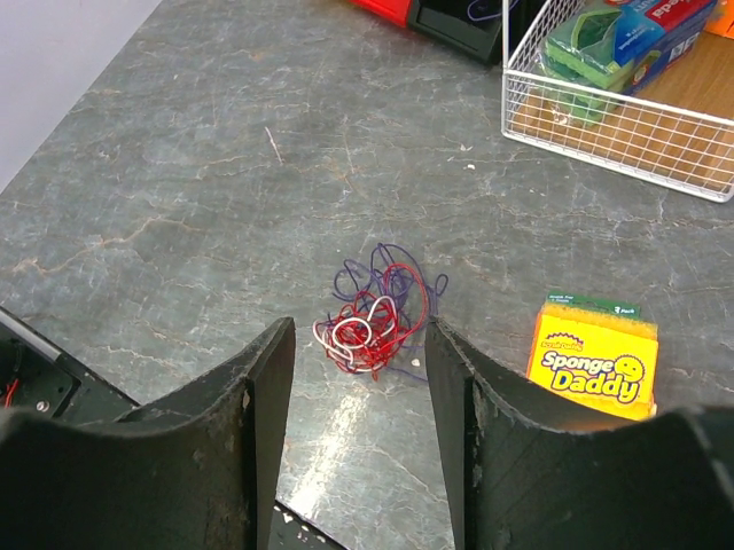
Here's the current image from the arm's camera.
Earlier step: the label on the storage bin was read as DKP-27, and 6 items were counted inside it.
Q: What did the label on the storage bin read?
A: DKP-27
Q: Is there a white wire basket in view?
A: Yes, a white wire basket is at the upper right.
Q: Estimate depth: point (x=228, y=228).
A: 19.2 in
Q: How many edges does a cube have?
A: Twelve edges
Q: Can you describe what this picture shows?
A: Two black ribbed gripper fingers reach toward a tangle of red, white and purple strings on a grey surface, with a yellow sponge package to the right and a white wire basket holding packaged items at the upper right.
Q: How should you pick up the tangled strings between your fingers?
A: Close your fingers gently around the whole bunch and lift slowly so that no loose strands are left behind.
